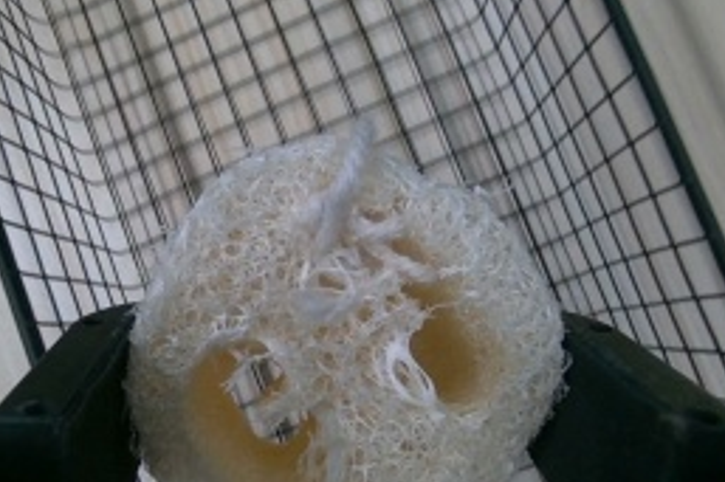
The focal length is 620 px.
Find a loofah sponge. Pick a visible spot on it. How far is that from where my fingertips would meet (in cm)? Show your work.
Where the fingertips would meet: pixel (324, 334), depth: about 11.2 cm
Loofah sponge: pixel (345, 376), depth: about 7.2 cm
Ahead = object depth - fingertip depth = 7.2 - 11.2 = -4.0 cm
Right of the fingertips: about -0.1 cm
Down from the fingertips: about 0.3 cm
Straight-line distance = sqrt(ahead^2 + right^2 + down^2) = sqrt((-4.0)^2 + (-0.1)^2 + 0.3^2) = 4.0 cm
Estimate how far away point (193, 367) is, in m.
0.074
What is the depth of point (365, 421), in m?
0.072
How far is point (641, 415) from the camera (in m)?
0.069
